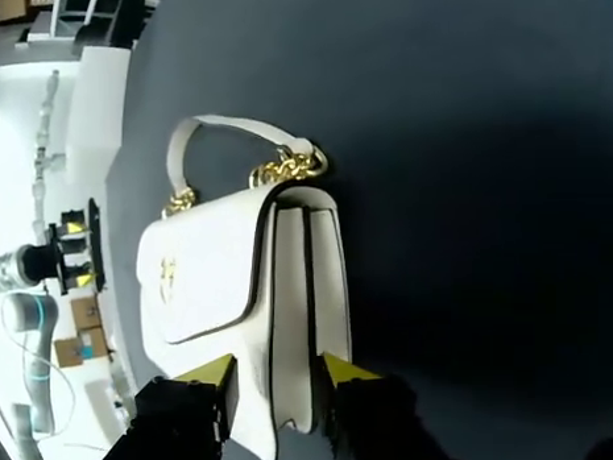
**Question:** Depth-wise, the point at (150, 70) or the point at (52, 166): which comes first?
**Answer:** The point at (150, 70).

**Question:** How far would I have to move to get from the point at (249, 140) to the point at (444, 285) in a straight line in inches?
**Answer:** 6.1 inches.

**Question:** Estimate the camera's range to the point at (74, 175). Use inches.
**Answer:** 23.9 inches.

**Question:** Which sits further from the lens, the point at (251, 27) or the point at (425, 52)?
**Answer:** The point at (251, 27).

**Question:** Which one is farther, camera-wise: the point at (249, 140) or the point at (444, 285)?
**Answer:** The point at (249, 140).

